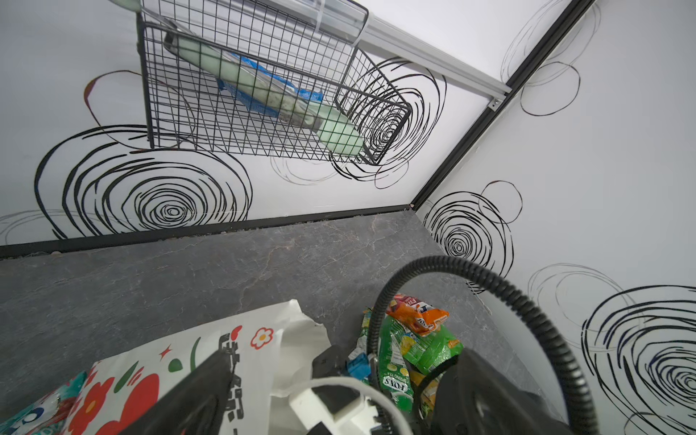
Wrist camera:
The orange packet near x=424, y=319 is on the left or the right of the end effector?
right

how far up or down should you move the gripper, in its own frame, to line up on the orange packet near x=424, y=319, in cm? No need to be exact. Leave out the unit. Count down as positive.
30

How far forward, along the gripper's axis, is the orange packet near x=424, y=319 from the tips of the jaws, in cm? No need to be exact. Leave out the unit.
29

